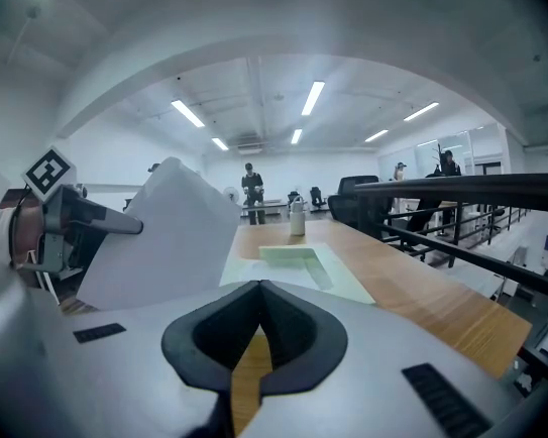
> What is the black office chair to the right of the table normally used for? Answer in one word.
Sitting
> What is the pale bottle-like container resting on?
The pale container is resting on the wooden table.
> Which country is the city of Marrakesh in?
Marrakesh is in Morocco.
> Measure the straight-line distance from the spot at pixel (368,94) to the point at pixel (299,260). [centimetres]
It comes to 458 cm.
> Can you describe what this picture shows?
A gripper with dark, curved fingers faces a wooden table with pale green and white items on it, in a bright white room with people, chairs and black railings in the background.
> Which one is less deep in the scene, the sheet at pixel (171,236) or the point at pixel (299,260)?
The closer one is the sheet.
> How far away does the spot at pixel (325,308) sit from the point where this was shot, in centimetres?
Its depth is about 7 cm.
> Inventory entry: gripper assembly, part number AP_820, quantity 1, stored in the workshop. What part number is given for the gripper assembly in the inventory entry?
The part number given is AP_820.
